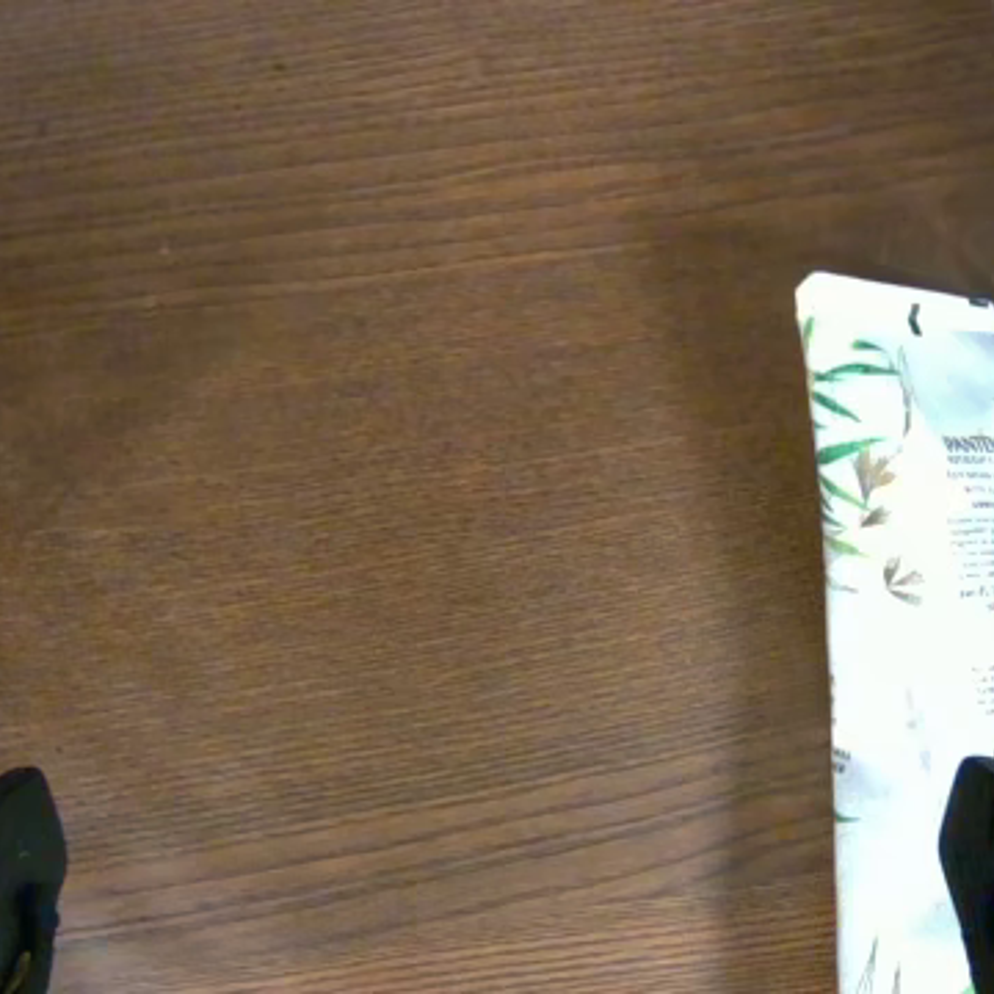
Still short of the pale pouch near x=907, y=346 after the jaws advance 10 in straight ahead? no
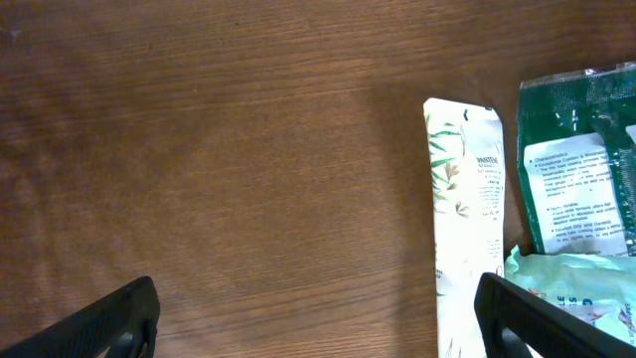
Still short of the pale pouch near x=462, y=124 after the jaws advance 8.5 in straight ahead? no
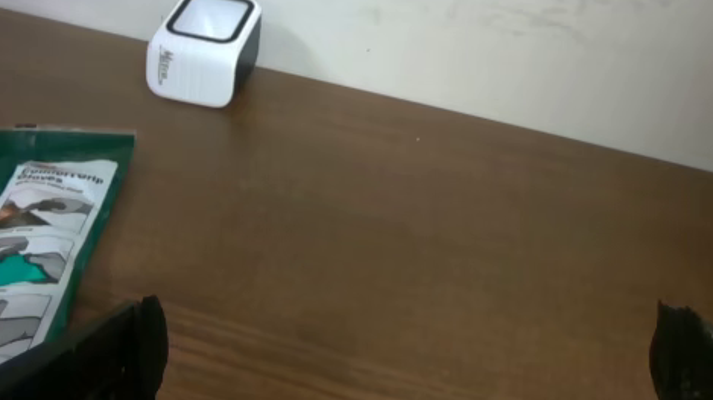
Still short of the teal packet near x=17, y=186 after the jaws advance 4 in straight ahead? yes
